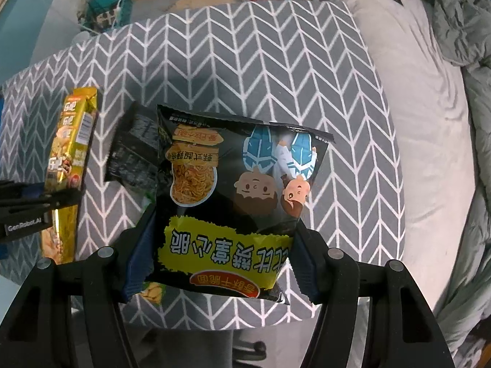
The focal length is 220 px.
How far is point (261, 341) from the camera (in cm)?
74.2
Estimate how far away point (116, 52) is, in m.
0.25
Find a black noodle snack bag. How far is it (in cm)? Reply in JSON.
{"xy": [234, 179], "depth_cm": 9.1}
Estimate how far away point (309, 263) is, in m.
0.07
